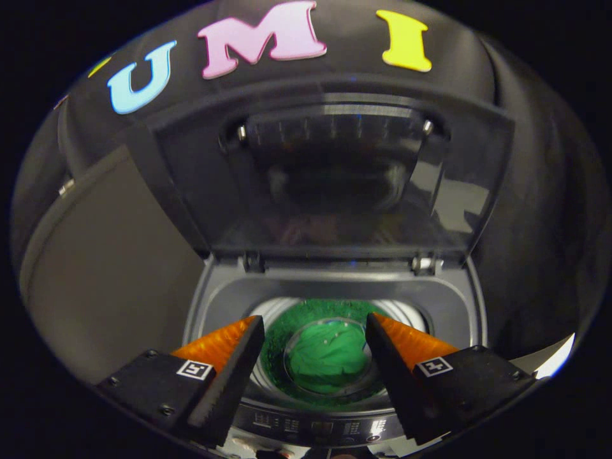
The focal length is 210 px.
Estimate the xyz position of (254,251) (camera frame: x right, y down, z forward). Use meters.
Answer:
(-0.080, 0.038, 0.308)

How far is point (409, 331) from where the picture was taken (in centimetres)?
10.4

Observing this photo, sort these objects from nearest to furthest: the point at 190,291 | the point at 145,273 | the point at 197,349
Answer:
the point at 197,349
the point at 145,273
the point at 190,291

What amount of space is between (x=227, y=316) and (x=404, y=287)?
0.27m

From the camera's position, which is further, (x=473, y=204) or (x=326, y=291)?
(x=326, y=291)

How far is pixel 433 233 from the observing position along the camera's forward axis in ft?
0.79

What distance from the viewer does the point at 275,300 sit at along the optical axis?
31.5 centimetres

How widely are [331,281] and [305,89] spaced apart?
26.4 cm

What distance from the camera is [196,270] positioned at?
30.4 cm

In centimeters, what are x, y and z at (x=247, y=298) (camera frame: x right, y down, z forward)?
(-9.6, 12.5, 30.3)

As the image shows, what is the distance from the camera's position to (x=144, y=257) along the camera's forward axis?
0.20 m

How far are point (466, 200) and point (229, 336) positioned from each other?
0.29m

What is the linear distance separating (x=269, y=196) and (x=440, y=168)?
203 mm

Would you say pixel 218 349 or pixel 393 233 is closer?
pixel 218 349

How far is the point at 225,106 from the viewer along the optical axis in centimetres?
16.8

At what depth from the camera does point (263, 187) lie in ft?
0.78

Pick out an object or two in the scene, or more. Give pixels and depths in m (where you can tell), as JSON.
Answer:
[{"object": "grey washing machine tub", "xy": [451, 305], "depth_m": 0.220}, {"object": "lid", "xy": [336, 185], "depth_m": 0.220}, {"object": "grey panel", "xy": [107, 268]}]

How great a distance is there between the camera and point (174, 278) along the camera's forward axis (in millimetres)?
248
